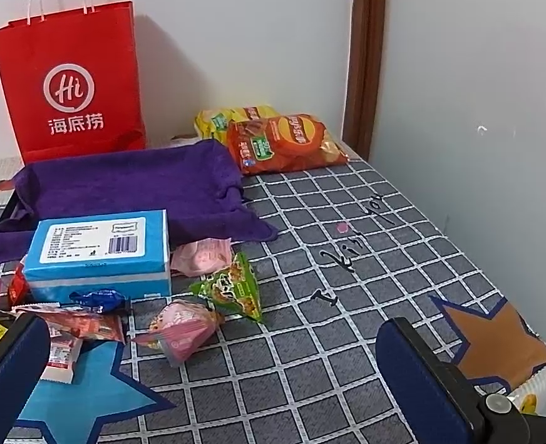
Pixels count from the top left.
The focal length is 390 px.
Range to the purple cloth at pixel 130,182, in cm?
Approximately 57 cm.
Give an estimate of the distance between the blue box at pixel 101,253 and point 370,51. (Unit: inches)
The distance is about 27 in.
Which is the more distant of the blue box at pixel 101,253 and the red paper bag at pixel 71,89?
My answer is the red paper bag.
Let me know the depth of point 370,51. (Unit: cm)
Depth: 75 cm.
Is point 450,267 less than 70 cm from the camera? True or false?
true
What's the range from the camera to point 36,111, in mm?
516 mm from the camera.
